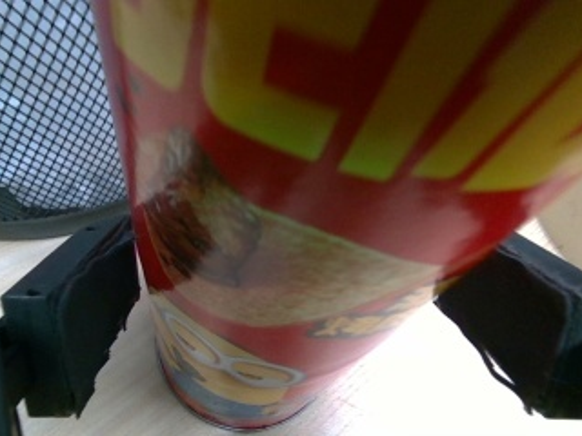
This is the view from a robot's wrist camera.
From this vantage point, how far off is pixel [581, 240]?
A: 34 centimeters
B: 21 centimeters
B
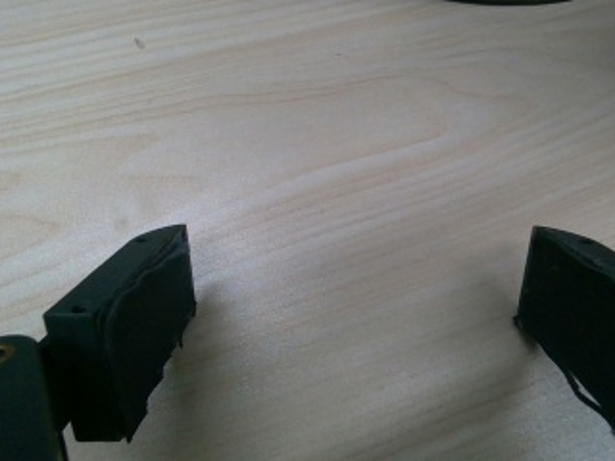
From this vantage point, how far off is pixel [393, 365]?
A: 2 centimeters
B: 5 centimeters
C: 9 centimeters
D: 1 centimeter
C
